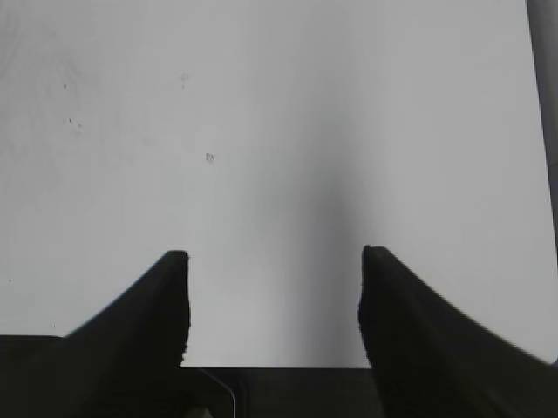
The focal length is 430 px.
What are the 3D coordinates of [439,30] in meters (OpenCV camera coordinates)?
(0.154, -0.157, 0.417)

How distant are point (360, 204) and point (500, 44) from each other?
0.21 metres

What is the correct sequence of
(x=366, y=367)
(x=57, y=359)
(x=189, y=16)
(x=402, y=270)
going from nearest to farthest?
(x=57, y=359)
(x=402, y=270)
(x=366, y=367)
(x=189, y=16)

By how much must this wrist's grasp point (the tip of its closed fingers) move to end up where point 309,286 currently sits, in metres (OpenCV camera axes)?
(0.026, 0.056, 0.254)

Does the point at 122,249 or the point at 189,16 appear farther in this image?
the point at 189,16

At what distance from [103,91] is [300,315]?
26.9 centimetres

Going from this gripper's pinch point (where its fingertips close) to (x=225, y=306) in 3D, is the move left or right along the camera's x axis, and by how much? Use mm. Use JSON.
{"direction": "left", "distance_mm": 47}

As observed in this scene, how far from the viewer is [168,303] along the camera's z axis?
9.8cm

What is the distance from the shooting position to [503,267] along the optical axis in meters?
0.38

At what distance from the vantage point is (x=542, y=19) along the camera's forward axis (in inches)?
16.90

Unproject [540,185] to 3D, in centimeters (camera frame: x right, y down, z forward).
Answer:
(23.8, -0.7, 39.6)

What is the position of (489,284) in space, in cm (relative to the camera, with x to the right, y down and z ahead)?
(18.4, 8.1, 38.1)

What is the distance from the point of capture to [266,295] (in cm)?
37.2

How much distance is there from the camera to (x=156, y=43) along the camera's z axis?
0.40 m

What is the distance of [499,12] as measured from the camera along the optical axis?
423 mm

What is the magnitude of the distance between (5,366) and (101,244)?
4.86 inches

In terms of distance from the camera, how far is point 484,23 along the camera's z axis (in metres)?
0.42

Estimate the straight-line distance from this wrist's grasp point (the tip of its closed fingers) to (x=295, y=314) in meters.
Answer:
0.26

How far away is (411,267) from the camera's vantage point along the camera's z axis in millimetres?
380

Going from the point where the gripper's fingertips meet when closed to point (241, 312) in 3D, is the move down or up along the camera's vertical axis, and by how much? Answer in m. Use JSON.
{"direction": "down", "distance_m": 0.077}

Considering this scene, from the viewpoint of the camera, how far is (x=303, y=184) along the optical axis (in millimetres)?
387

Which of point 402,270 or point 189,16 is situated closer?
point 402,270

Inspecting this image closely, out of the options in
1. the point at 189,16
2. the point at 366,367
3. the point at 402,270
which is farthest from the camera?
the point at 189,16

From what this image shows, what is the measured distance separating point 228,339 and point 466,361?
0.32 m

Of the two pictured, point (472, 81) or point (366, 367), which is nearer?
point (366, 367)

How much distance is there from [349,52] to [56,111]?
0.28m

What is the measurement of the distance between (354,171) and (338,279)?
9.8 cm
